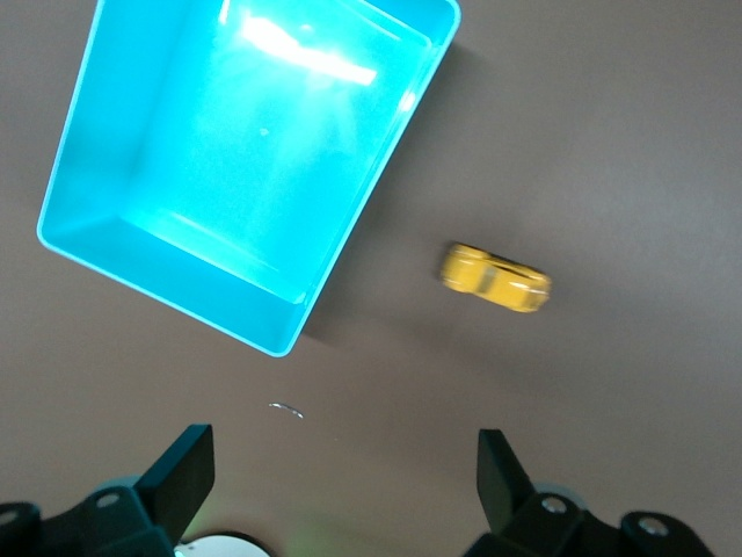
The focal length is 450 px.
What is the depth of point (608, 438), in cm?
54.1
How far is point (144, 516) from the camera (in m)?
0.102
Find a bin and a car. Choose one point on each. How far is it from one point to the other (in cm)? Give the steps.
Bin: at (267, 174), depth: about 45.8 cm
Car: at (495, 277), depth: about 44.8 cm
Offset in the image plane: about 25.3 cm
Depth offset = 45.8 - 44.8 = 1.0 cm
Total distance = sqrt(offset in the image plane^2 + depth offset^2) = sqrt(25.3^2 + 1.0^2) = 25.3 cm
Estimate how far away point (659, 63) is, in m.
0.412
